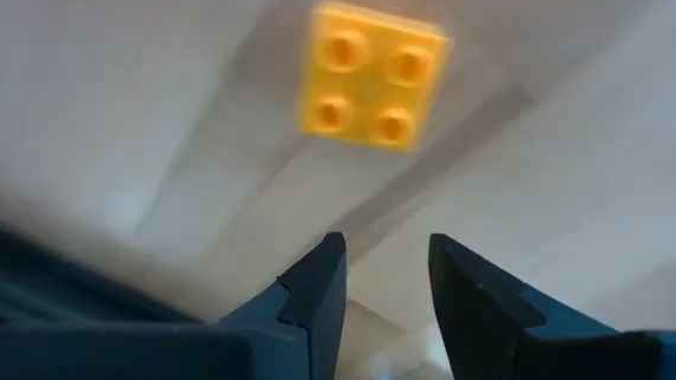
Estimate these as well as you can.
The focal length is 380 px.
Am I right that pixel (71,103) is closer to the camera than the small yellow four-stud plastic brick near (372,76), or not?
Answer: no
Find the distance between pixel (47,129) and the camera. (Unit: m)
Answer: 0.130
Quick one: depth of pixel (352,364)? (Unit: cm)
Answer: 19.3
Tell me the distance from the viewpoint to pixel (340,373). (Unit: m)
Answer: 0.197
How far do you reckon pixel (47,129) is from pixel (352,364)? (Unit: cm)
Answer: 16.3
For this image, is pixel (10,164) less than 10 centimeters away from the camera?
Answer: no
